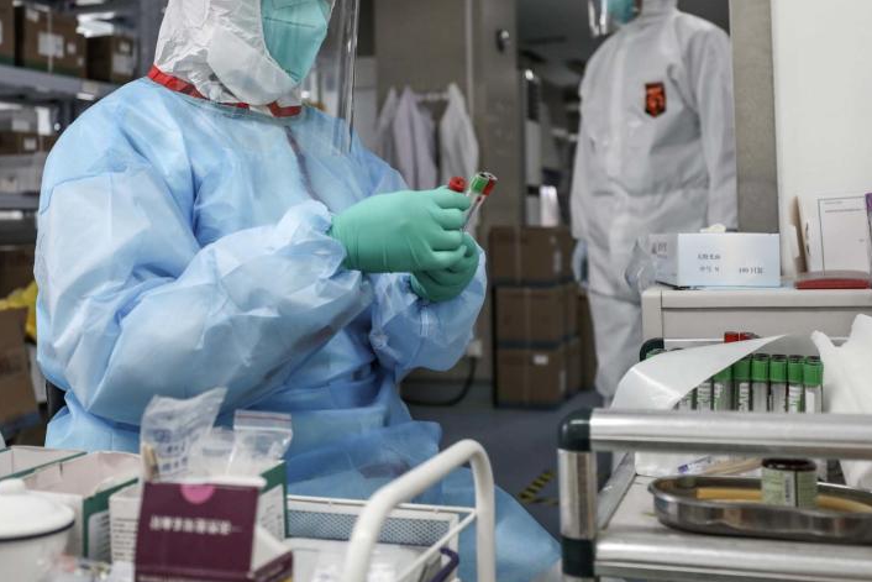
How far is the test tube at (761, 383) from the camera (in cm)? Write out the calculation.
Edge pixels: (760, 354), (759, 412)
True size ≈ 6.7 cm
Size in the image = sqrt((760 - 759)^2 + (412 - 354)^2) = 58 px
Focal length ≈ 900 px
Distance = focal length * true size / size in the image = 900 * 6.7 / 58 = 104.0 cm
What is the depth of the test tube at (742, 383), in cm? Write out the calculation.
Edge pixels: (744, 357), (744, 411)
True size ≈ 6.3 cm
Size in the image = 411 - 357 = 54 px
Distance = focal length * true size / size in the image = 900 * 6.3 / 54 = 105.0 cm
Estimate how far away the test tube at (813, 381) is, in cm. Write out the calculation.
Edge pixels: (812, 356), (813, 413)
True size ≈ 6.3 cm
Size in the image = sqrt((813 - 812)^2 + (413 - 356)^2) = 57 px
Distance = focal length * true size / size in the image = 900 * 6.3 / 57 = 99.5 cm
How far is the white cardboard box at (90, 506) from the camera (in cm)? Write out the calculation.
Edge pixels: (24, 479), (139, 479)
True size ≈ 10.8 cm
Size in the image = 139 - 24 = 115 px
Distance = focal length * true size / size in the image = 900 * 10.8 / 115 = 84.5 cm
